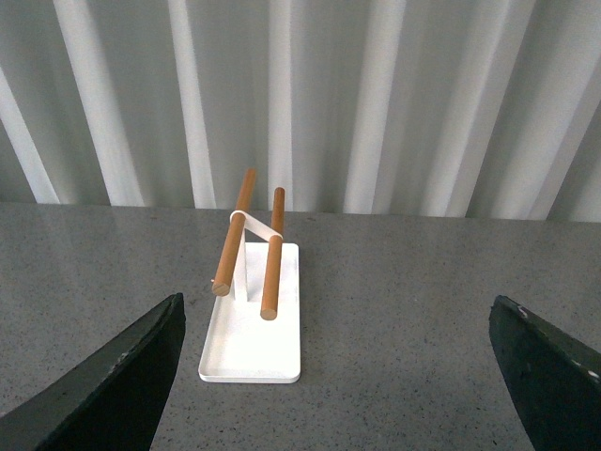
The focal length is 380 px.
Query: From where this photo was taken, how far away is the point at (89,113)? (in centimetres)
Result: Along the camera's viewing axis, the point at (89,113) is 59.1 cm out.
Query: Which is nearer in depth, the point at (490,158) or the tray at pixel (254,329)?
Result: Between the point at (490,158) and the tray at pixel (254,329), the one that comes first in depth is the tray at pixel (254,329).
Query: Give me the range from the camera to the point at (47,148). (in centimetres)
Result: From the lens, the point at (47,148) is about 63.4 cm away.
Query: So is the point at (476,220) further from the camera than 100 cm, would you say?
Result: No
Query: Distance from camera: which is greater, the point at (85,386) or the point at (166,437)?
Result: Of the point at (85,386) and the point at (166,437), the one farther from the camera is the point at (166,437).
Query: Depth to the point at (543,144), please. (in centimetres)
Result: Measured from the camera, the point at (543,144) is 63.4 cm away.
